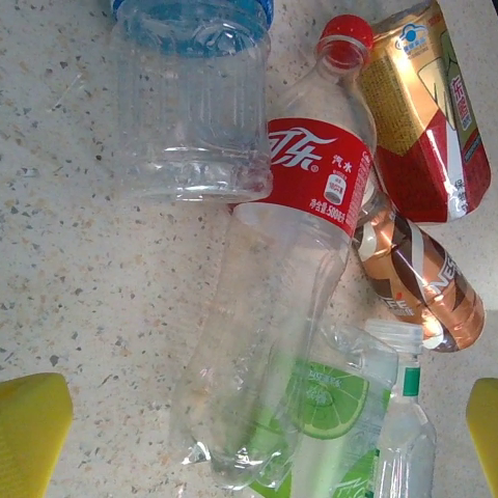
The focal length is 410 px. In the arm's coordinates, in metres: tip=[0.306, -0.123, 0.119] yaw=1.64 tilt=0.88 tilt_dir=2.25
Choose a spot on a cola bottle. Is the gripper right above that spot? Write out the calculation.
Cola bottle: pixel (283, 259)
Spot straight below the gripper: (91, 327)
Offset right in the image ~ 0.069 m
Offset up in the image ~ 0.027 m
Image right, in the arm's axes = (cos(yaw), sin(yaw)) = (cos(1.64), sin(1.64)) = (-0.069, 0.998)
Image up, in the arm's axes = (-sin(yaw), cos(yaw)) = (-0.998, -0.069)
Move = offset right * image right + offset up * image up = 0.069 * (-0.069, 0.998) + 0.027 * (-0.998, -0.069) = (-0.032, 0.067) m
Goal = tip + move = (0.306, -0.123) + (-0.032, 0.067) = (0.274, -0.056) m
Distance to move = sqrt((-0.032)**2 + 0.067**2) = 0.074 m
Lined up (within 0.02 m)? 0.074 >= 0.02, so no
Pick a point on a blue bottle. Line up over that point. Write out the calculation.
Blue bottle: pixel (190, 104)
Spot straight below the gripper: (91, 327)
Offset right in the image ~ 0.017 m
Offset up in the image ~ 0.086 m
Image right, in the arm's axes = (cos(yaw), sin(yaw)) = (cos(1.64), sin(1.64)) = (-0.069, 0.998)
Image up, in the arm's axes = (-sin(yaw), cos(yaw)) = (-0.998, -0.069)
Move = offset right * image right + offset up * image up = 0.017 * (-0.069, 0.998) + 0.086 * (-0.998, -0.069) = (-0.087, 0.011) m
Goal = tip + move = (0.306, -0.123) + (-0.087, 0.011) = (0.219, -0.112) m
Distance to move = sqrt((-0.087)**2 + 0.011**2) = 0.088 m
Lined up to begin with (within 0.02 m)? 0.088 >= 0.02, so no
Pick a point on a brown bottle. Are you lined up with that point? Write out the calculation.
Brown bottle: pixel (418, 275)
Spot straight below the gripper: (91, 327)
Offset right in the image ~ 0.191 m
Offset up in the image ~ 0.014 m
Image right, in the arm's axes = (cos(yaw), sin(yaw)) = (cos(1.64), sin(1.64)) = (-0.069, 0.998)
Image up, in the arm's axes = (-sin(yaw), cos(yaw)) = (-0.998, -0.069)
Move = offset right * image right + offset up * image up = 0.191 * (-0.069, 0.998) + 0.014 * (-0.998, -0.069) = (-0.027, 0.190) m
Goal = tip + move = (0.306, -0.123) + (-0.027, 0.190) = (0.279, 0.067) m
Distance to move = sqrt((-0.027)**2 + 0.190**2) = 0.192 m
Lined up (within 0.02 m)? 0.192 >= 0.02, so no
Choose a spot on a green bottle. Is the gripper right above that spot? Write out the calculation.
Green bottle: pixel (330, 415)
Spot straight below the gripper: (91, 327)
Offset right in the image ~ 0.101 m
Offset up in the image ~ -0.053 m
Image right, in the arm's axes = (cos(yaw), sin(yaw)) = (cos(1.64), sin(1.64)) = (-0.069, 0.998)
Image up, in the arm's axes = (-sin(yaw), cos(yaw)) = (-0.998, -0.069)
Move = offset right * image right + offset up * image up = 0.101 * (-0.069, 0.998) + (-0.053) * (-0.998, -0.069) = (0.046, 0.104) m
Goal = tip + move = (0.306, -0.123) + (0.046, 0.104) = (0.352, -0.019) m
Distance to move = sqrt(0.046**2 + 0.104**2) = 0.114 m
Lined up (within 0.02 m)? 0.114 >= 0.02, so no
